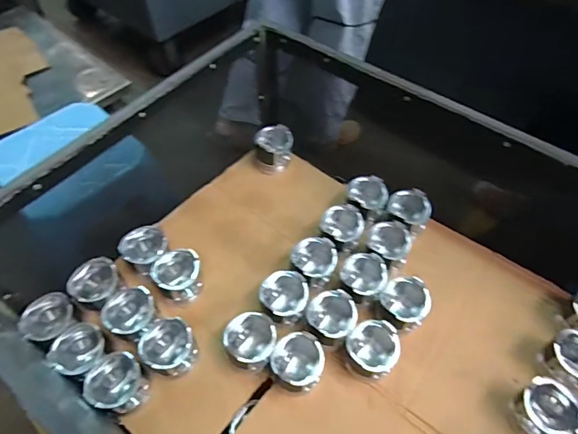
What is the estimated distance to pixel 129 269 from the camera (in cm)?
82.7

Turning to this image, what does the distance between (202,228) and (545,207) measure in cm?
90.4

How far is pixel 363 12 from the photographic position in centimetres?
108.0

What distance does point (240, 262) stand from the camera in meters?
0.87

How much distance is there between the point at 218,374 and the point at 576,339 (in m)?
0.61

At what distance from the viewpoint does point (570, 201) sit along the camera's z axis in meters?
1.07

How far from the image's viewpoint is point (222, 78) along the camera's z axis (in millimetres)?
1359

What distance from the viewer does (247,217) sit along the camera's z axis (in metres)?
0.94

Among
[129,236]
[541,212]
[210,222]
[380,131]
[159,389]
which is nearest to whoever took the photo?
[159,389]

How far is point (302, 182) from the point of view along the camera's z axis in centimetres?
98.2

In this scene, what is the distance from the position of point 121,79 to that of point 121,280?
1.00m

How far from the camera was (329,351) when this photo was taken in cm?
73.1

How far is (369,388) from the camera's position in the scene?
28.46 inches

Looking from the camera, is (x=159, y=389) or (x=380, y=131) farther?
(x=380, y=131)

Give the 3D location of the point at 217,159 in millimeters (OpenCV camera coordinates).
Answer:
(-248, -200, 1490)

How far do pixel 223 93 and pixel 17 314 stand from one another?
2.978 ft

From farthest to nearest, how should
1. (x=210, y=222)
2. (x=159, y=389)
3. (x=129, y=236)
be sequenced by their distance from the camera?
(x=210, y=222) > (x=129, y=236) > (x=159, y=389)

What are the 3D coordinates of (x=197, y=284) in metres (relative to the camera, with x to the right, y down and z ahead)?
(-0.169, 0.125, 0.793)

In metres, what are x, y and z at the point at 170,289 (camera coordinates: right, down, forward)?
(-0.208, 0.127, 0.751)

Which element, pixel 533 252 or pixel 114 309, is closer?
pixel 114 309

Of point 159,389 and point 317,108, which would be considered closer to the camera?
point 159,389

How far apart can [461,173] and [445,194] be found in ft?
0.32

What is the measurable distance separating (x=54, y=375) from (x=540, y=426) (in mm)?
732
